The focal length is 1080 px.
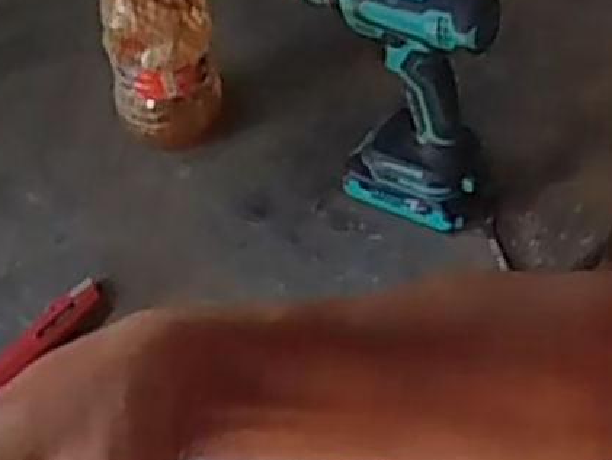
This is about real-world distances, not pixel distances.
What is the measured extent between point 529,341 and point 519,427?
3.6 cm

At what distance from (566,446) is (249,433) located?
146mm

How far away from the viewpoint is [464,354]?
0.409 m

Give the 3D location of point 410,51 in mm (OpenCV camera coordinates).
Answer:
(79, -134, 801)

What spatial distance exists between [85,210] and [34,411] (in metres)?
0.646

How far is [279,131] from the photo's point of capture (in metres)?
0.997

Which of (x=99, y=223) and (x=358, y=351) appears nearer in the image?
(x=358, y=351)

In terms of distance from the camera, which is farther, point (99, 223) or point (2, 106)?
point (2, 106)

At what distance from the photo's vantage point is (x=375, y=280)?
2.842 feet

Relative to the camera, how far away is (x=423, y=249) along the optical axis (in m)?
0.884

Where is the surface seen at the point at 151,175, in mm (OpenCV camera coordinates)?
(-133, -48, 957)

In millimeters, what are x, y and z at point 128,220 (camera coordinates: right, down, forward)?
(-147, -8, 919)

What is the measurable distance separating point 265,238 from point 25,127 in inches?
10.63

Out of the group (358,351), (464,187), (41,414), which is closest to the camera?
(41,414)

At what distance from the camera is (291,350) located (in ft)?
1.217

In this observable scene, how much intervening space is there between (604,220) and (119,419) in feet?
2.100

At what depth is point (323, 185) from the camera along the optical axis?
965 mm

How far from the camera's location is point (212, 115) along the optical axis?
99.6 cm

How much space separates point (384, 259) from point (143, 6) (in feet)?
0.953

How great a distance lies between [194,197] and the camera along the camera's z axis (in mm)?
931

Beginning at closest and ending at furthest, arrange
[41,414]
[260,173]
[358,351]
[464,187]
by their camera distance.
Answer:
[41,414]
[358,351]
[464,187]
[260,173]

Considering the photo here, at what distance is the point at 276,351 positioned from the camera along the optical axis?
368 millimetres

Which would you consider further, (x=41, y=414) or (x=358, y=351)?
(x=358, y=351)
